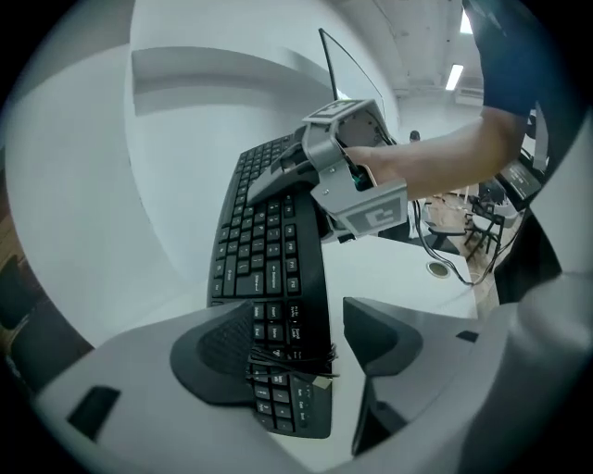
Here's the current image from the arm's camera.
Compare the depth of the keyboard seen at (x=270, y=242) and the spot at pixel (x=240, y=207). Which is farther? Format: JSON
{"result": "spot at pixel (x=240, y=207)"}

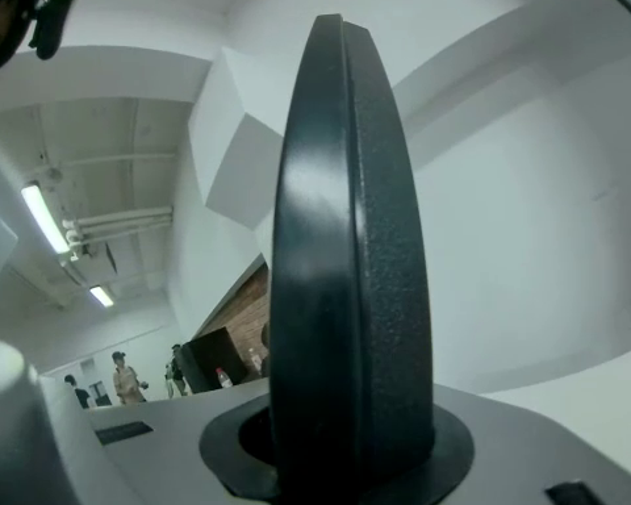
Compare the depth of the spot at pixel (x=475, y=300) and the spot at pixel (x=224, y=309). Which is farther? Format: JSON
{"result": "spot at pixel (x=224, y=309)"}

